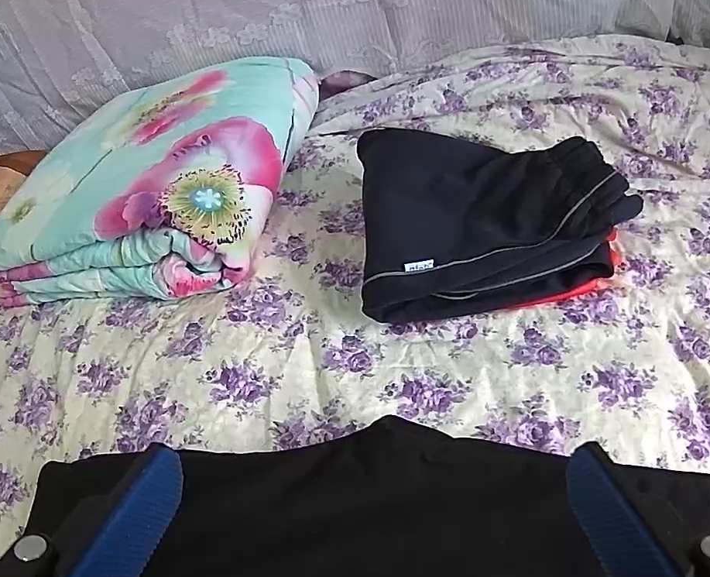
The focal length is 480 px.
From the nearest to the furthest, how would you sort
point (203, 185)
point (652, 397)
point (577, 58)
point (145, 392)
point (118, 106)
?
point (652, 397) → point (145, 392) → point (203, 185) → point (577, 58) → point (118, 106)

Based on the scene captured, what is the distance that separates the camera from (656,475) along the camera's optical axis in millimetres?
274

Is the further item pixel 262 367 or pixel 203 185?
pixel 203 185

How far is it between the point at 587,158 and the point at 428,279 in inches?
7.94

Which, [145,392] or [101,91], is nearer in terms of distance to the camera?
[145,392]

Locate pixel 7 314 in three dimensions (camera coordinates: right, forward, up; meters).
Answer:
(-0.479, 0.527, -0.027)

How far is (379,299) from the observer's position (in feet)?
1.296

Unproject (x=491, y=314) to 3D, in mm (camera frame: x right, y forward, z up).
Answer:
(123, 418, -22)

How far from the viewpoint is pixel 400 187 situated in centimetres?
45.0

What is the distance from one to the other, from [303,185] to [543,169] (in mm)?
315

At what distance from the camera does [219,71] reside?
663 mm

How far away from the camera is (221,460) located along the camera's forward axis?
32.5cm

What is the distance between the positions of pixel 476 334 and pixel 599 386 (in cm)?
11.8

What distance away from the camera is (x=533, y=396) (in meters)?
0.351

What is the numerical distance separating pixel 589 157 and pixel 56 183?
65.2 cm

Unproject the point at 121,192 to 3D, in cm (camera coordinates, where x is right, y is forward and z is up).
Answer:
(-25.9, 47.8, 10.9)

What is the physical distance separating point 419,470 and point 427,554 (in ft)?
0.194

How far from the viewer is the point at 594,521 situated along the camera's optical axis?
88 mm

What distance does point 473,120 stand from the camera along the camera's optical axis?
614 millimetres

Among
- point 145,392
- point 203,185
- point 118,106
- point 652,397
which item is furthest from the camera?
point 118,106

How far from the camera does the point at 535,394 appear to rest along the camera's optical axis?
0.351 m

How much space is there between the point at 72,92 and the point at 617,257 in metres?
0.922

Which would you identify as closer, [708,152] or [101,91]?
[708,152]
